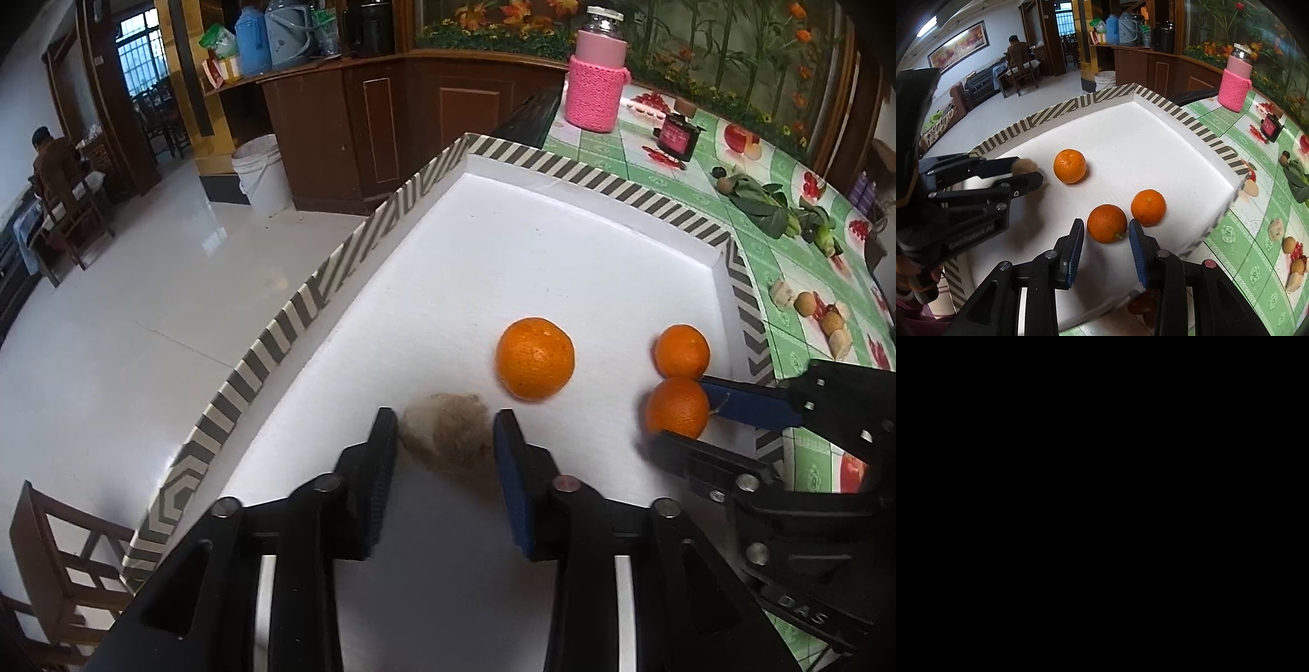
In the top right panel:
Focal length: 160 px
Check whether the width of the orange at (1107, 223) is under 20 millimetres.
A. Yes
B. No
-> B. No
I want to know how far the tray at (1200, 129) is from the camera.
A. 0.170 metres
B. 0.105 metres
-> A. 0.170 metres
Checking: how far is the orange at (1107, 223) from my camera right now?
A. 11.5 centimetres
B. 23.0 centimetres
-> A. 11.5 centimetres
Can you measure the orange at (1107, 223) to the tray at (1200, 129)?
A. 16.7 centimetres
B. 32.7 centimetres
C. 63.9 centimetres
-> A. 16.7 centimetres
